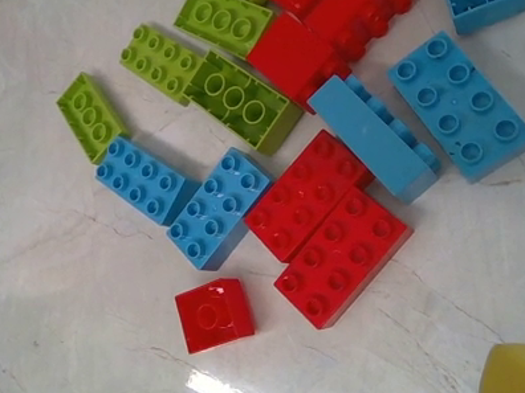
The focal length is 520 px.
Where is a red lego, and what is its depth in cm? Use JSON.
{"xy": [326, 170], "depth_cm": 25.6}
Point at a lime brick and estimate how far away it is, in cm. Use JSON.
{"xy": [96, 123], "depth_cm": 35.6}
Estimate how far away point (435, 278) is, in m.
0.24
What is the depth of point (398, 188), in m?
0.22
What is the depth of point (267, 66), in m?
0.27
